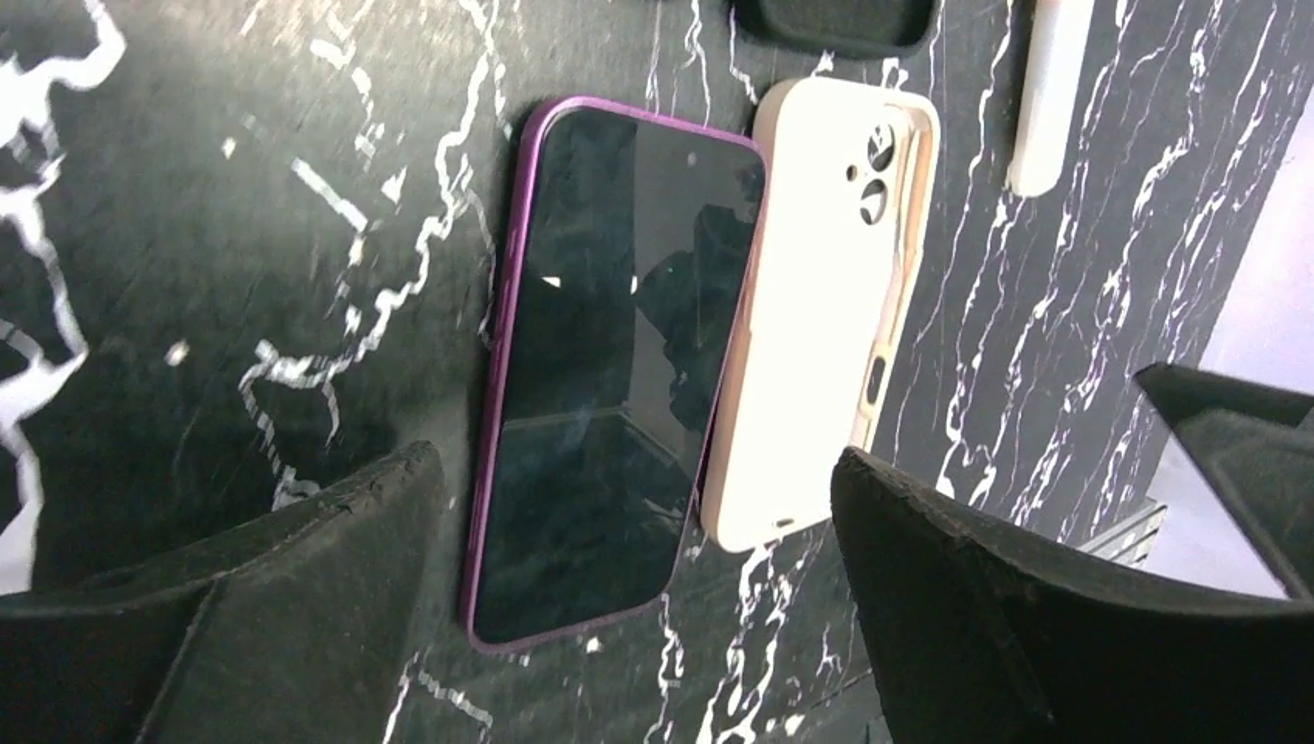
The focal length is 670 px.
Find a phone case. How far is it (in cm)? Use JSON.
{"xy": [846, 135], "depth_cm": 20.9}
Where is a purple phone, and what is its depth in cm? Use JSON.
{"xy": [640, 185], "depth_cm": 16.1}
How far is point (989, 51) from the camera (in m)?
0.240
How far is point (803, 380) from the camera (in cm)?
23.4
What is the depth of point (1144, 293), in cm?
41.9
